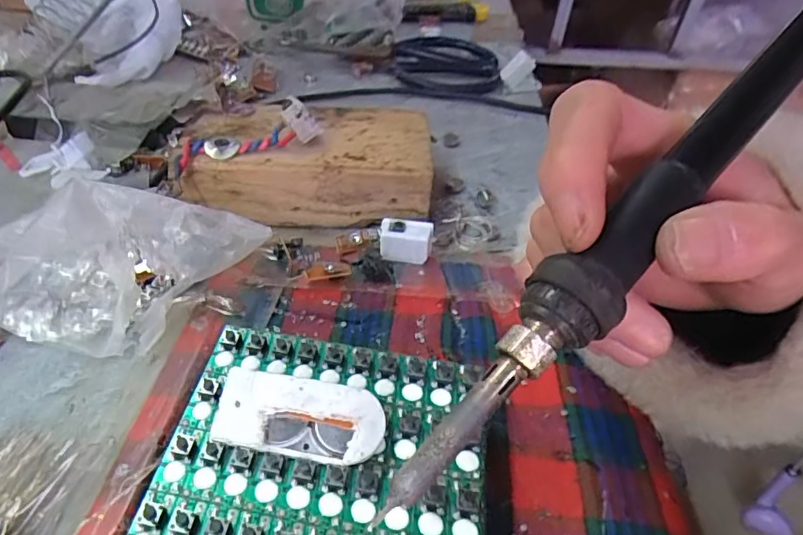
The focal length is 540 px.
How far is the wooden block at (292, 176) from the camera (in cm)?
32.3
